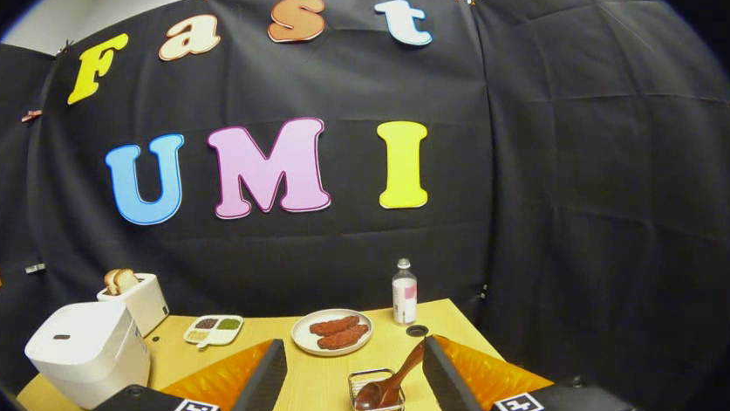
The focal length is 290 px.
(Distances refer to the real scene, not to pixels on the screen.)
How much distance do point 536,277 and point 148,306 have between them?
4.219 ft

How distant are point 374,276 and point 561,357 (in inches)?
30.58

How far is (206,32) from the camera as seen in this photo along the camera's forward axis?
0.729 meters

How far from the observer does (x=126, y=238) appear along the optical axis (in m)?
0.714

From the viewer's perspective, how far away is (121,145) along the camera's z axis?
0.695 meters

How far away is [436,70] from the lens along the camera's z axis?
99.7 cm

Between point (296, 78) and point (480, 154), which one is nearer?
point (296, 78)

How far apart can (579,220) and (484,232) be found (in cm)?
42.5

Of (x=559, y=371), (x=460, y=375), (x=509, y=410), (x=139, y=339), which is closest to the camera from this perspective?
(x=509, y=410)

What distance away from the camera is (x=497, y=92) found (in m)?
1.003

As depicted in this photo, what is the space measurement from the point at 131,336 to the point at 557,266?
1.197m

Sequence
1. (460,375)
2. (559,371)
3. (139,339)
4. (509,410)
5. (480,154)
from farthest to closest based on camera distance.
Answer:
1. (480,154)
2. (559,371)
3. (139,339)
4. (460,375)
5. (509,410)

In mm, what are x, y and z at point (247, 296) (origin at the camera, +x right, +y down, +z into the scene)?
(-393, 342, 841)

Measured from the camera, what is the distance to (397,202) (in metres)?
0.953

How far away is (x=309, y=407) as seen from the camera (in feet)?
1.242

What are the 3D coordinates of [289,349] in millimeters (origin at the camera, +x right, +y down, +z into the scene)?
(-181, 393, 581)

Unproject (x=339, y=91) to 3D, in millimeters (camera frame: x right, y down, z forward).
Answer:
(-81, -442, 885)

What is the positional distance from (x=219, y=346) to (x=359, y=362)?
368 millimetres

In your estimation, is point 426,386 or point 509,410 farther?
point 426,386

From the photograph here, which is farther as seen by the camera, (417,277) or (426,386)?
(417,277)

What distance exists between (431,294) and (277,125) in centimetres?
87.9

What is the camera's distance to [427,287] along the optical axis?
1.006 metres

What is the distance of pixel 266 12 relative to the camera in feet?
2.588
